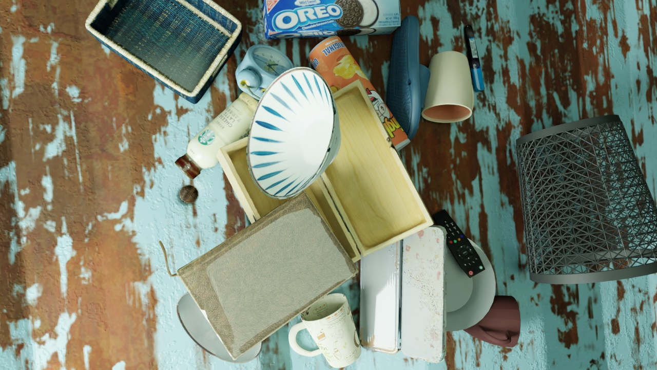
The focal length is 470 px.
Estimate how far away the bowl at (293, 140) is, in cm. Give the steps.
Edge pixels: (292, 68), (291, 197)
Physical span ≈ 17.7 cm
Span in pixels = √((292 − 291)² + (197 − 68)²) = 129 px
Depth = focal length × physical span / span in pixels = 470 × 17.7 / 129 = 64.5 cm
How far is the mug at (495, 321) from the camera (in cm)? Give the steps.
Edge pixels: (464, 330), (520, 330)
Physical span ≈ 9.6 cm
Span in pixels = 520 − 464 = 56 px
Depth = focal length × physical span / span in pixels = 470 × 9.6 / 56 = 80.6 cm
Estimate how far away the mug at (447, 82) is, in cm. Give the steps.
Edge pixels: (447, 51), (447, 123)
Physical span ≈ 12.5 cm
Span in pixels = 123 − 51 = 72 px
Depth = focal length × physical span / span in pixels = 470 × 12.5 / 72 = 81.6 cm
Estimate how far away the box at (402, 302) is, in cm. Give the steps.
Edge pixels: (430, 226), (430, 362)
Physical span ≈ 22.4 cm
Span in pixels = 362 − 226 = 136 px
Depth = focal length × physical span / span in pixels = 470 × 22.4 / 136 = 77.4 cm
